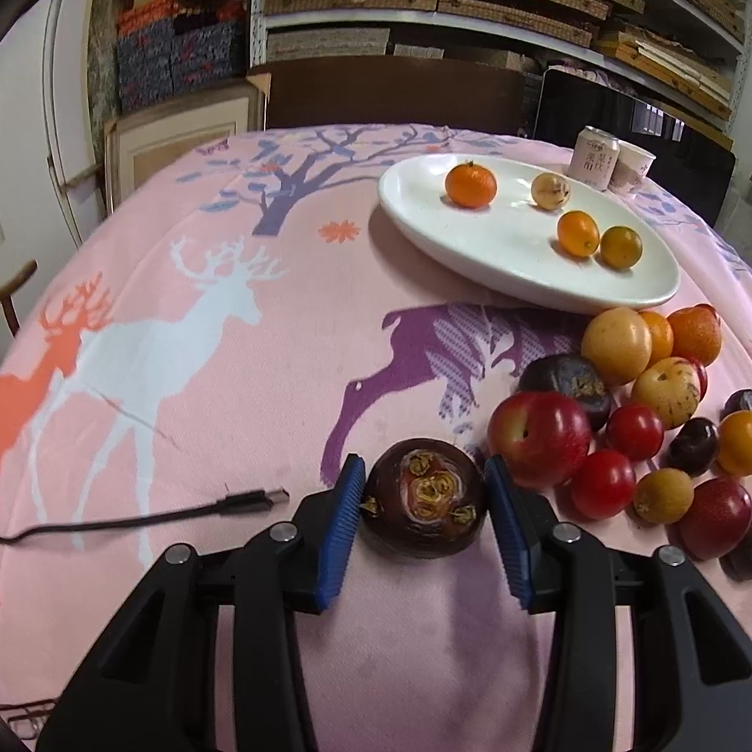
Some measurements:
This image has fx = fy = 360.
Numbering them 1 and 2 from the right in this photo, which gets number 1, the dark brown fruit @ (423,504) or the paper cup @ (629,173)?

the paper cup

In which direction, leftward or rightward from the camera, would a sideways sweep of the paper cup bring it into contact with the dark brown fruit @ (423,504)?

leftward

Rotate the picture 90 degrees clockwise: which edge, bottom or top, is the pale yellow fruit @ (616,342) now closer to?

bottom

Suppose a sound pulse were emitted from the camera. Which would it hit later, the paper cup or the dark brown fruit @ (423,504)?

the paper cup

